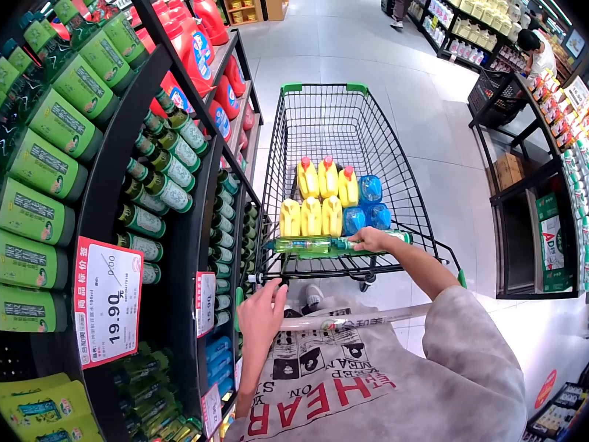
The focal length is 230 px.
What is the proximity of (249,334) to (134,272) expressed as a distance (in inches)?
8.90

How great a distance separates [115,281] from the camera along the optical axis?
0.634ft

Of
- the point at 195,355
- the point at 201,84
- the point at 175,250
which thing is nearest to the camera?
the point at 195,355

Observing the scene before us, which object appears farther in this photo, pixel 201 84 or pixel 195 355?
pixel 201 84

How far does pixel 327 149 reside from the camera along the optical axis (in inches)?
40.12

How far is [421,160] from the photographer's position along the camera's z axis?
1474 millimetres

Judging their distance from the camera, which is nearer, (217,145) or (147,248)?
(147,248)

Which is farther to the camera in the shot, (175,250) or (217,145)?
(217,145)

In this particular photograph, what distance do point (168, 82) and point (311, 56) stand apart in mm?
2082

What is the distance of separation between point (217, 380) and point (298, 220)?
1.955ft

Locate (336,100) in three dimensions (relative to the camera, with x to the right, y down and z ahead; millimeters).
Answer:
(185, -529, 887)

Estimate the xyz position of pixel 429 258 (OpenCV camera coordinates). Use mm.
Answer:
(255, 71, 370)

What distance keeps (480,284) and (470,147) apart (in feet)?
4.129

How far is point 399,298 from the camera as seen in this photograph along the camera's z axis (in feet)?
4.152

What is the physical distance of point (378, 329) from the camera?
39.0 cm

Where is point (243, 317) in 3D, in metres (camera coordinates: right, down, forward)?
(-0.093, 0.175, 0.375)

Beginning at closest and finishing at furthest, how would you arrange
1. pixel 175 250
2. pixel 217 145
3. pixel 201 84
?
pixel 175 250, pixel 217 145, pixel 201 84

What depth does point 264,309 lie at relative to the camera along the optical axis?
36.7cm

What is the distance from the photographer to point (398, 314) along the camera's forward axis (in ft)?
1.285

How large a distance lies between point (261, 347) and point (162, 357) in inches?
9.11

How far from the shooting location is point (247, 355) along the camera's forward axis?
1.149ft

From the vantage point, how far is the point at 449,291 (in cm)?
27.7

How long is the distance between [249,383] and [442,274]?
0.389 metres
